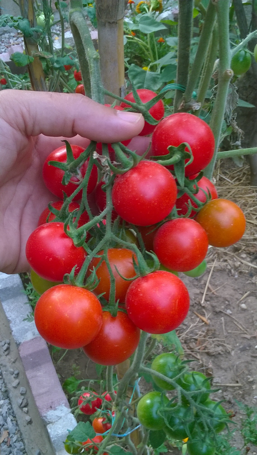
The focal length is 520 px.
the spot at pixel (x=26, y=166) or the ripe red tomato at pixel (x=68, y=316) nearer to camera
The ripe red tomato at pixel (x=68, y=316)
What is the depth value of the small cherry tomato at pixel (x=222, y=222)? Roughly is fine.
0.30 m
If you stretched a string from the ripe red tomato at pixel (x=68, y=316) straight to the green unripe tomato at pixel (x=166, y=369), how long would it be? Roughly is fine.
0.14 m
